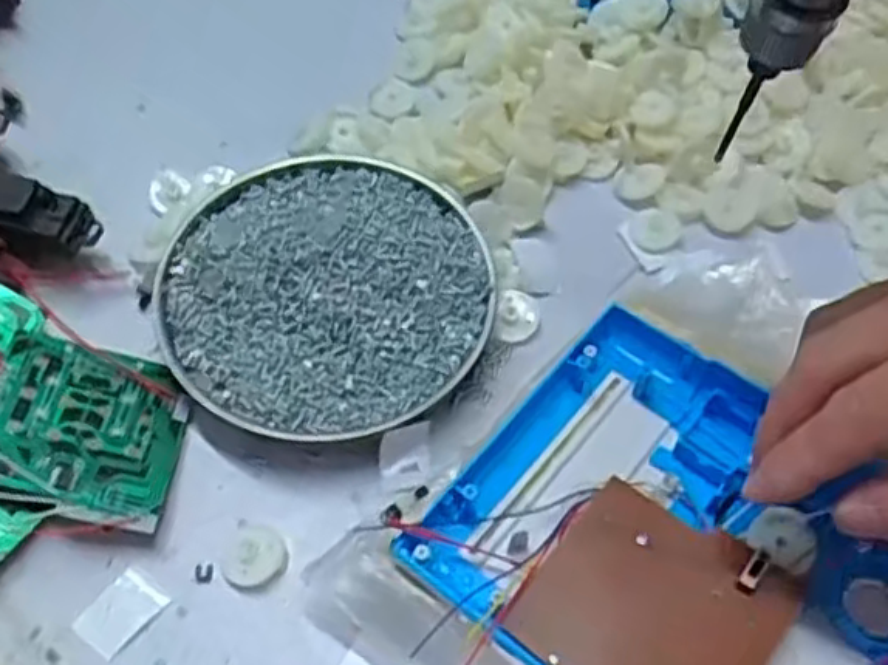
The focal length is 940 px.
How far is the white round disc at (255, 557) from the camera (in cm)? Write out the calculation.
Endpoints: (222, 557), (288, 557)
Physical size: about 2.4 cm
Size in the image = 288 - 222 = 66 px
Distance from the camera = focal length * physical size / size in the image = 940 * 2.4 / 66 = 34.2 cm
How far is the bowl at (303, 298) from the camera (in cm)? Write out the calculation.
Endpoints: (151, 298), (497, 298)
Physical size: about 14.5 cm
Size in the image = 497 - 151 = 346 px
Distance from the camera = focal length * physical size / size in the image = 940 * 14.5 / 346 = 39.4 cm
